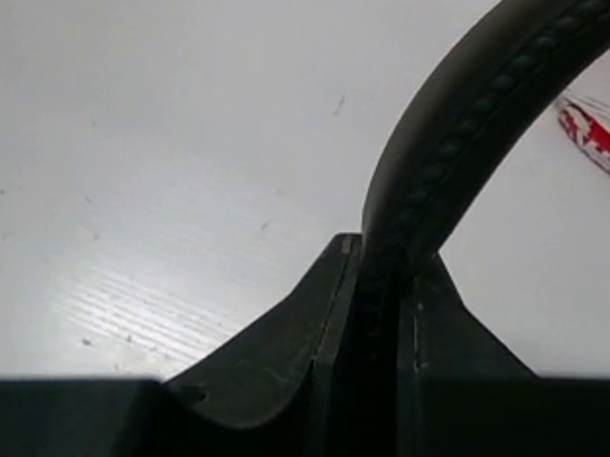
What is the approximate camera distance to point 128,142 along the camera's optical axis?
1.774 ft

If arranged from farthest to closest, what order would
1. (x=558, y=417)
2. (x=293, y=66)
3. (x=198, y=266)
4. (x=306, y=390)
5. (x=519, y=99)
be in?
(x=293, y=66) > (x=198, y=266) > (x=519, y=99) > (x=306, y=390) > (x=558, y=417)

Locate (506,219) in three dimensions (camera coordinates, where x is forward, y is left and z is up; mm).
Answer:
(518, -140, 6)

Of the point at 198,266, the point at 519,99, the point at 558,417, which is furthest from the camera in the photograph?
the point at 198,266

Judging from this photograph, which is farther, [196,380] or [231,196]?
[231,196]

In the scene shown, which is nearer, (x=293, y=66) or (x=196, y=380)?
(x=196, y=380)

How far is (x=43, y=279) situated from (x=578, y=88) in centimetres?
39.4

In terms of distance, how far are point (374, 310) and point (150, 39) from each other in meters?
0.491

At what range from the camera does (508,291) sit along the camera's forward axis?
1.655ft

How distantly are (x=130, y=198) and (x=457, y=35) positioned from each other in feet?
0.865

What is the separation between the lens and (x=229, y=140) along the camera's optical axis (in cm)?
53.9

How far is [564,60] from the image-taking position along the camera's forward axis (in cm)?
9.6

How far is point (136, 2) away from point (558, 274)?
363 mm

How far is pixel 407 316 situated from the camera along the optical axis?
0.100m

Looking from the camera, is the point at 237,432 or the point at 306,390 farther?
the point at 306,390

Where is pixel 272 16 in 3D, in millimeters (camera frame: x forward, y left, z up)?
(567, 24, 158)

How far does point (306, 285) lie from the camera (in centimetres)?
11.7

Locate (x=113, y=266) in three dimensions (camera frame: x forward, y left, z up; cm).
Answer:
(51.6, 12.2, -2.3)

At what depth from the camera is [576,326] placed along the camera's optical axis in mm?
496

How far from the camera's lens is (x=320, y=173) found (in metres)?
0.532

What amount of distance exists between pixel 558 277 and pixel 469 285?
6.2 cm

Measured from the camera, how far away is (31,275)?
1.694ft

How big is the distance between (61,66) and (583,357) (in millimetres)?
413
